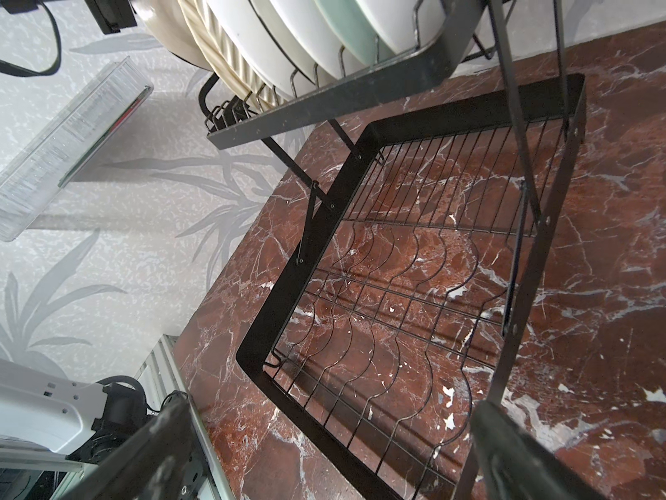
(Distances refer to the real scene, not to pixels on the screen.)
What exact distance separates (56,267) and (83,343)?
0.569 feet

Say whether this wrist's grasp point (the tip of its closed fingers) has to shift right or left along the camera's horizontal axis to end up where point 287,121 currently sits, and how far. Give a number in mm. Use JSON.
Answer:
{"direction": "left", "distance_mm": 32}

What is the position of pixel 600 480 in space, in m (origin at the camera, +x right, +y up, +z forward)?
(0.183, -0.146, 0.194)

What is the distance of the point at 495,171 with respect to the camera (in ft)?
1.198

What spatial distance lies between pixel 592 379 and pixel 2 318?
2.991 ft

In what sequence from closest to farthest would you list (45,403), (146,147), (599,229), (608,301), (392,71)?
1. (392,71)
2. (608,301)
3. (599,229)
4. (45,403)
5. (146,147)

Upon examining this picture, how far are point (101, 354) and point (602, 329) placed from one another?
2.934 feet

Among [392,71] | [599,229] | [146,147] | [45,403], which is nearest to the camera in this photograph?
[392,71]

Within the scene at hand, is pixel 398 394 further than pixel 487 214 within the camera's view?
No

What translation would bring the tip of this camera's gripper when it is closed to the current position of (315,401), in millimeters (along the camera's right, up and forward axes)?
(-21, -127, 259)

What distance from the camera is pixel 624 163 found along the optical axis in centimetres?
28.3

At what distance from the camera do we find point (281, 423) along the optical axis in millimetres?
370

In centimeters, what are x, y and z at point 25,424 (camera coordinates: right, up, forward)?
(-34.5, -18.2, 30.7)

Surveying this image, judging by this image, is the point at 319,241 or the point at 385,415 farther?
the point at 319,241

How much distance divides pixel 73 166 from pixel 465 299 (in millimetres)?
649

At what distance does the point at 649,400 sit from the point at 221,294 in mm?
653

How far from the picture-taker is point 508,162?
36.1 centimetres

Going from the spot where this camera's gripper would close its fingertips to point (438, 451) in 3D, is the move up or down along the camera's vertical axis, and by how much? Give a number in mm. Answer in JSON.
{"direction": "down", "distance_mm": 119}

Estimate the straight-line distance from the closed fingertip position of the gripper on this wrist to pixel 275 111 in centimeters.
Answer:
18.0

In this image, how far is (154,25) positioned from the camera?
0.228 metres

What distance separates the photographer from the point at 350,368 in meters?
0.348

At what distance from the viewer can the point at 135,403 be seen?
0.410 metres

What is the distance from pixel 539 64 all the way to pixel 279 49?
1.433ft

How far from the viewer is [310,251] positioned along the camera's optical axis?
432 mm

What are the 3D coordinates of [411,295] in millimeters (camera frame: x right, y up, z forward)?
(97, -53, 348)

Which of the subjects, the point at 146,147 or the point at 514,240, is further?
the point at 146,147

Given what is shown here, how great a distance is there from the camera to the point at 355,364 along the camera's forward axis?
34.8cm
